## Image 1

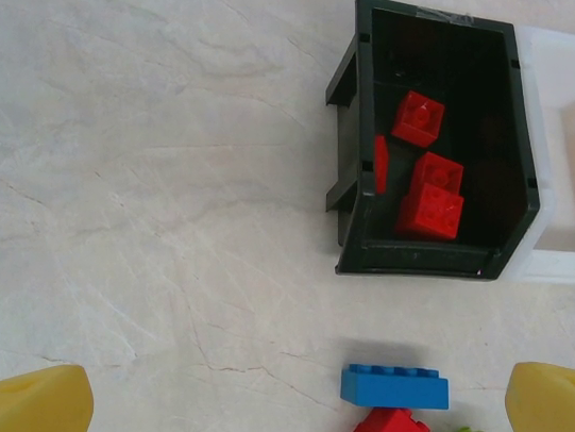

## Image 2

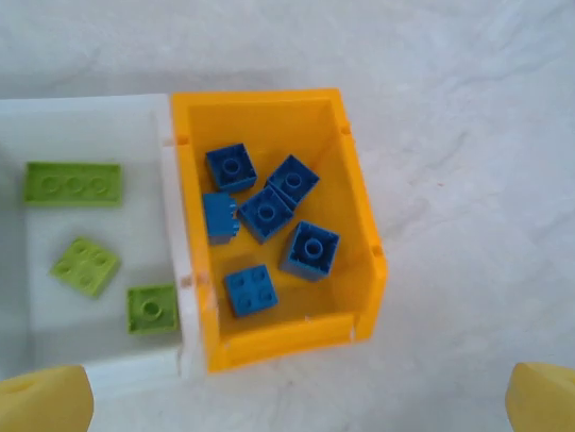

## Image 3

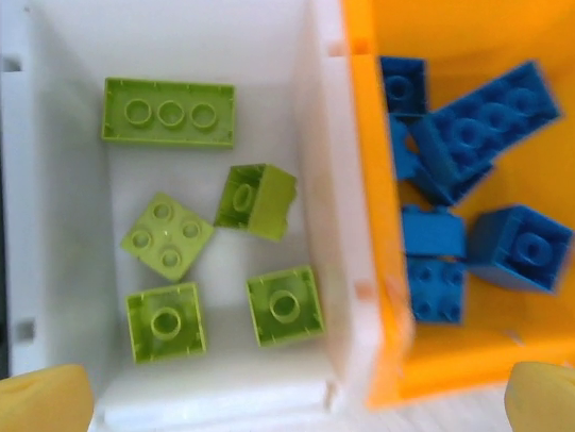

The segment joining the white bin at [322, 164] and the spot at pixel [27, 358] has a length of 4.8in.
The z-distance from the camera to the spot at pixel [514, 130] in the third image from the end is 10.9in.
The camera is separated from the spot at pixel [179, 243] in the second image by 9.7in.
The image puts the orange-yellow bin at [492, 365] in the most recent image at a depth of 7.0in.
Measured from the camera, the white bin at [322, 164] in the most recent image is 6.6in away.
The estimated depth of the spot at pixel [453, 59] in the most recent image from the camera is 8.6in.
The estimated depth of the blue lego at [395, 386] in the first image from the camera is 10.2in.
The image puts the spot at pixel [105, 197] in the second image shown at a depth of 12.3in.
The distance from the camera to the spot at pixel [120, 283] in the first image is 10.8in.
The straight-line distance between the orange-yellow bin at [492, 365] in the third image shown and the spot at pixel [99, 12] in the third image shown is 8.5in.
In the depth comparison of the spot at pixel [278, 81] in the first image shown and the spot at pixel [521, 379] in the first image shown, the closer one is the spot at pixel [521, 379] in the first image shown.
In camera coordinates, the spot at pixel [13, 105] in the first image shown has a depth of 11.6in.
